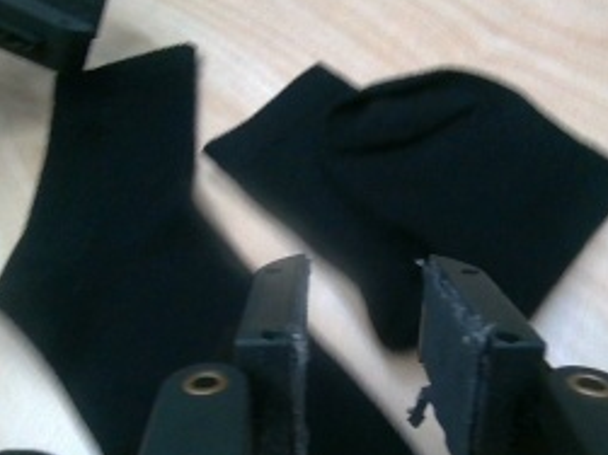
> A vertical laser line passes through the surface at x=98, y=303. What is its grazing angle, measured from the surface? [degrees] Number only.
88
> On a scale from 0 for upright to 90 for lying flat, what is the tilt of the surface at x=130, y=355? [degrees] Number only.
90
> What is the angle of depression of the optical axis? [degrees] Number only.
53
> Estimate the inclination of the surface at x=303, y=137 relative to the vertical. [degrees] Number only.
86
